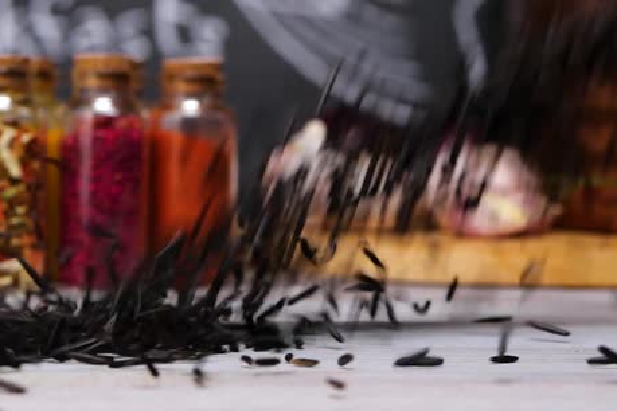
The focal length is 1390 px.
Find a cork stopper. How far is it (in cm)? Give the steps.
Location: (102, 71)
Edges: (73, 71), (133, 70)
Span in pixels = √((133 − 73)² + (71 − 70)²) = 60 px
Real span ≈ 2.6 cm
Depth = focal length × real span / span in pixels = 1390 × 2.6 / 60 = 60.2 cm
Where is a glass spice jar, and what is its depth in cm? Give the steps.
Location: (102, 175)
Edges: (100, 288), (105, 54)
Span in pixels = √((105 − 100)² + (288 − 54)²) = 234 px
Real span ≈ 9.9 cm
Depth = focal length × real span / span in pixels = 1390 × 9.9 / 234 = 58.8 cm
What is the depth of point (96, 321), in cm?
41.8
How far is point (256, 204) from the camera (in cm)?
41.8
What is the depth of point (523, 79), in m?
0.401
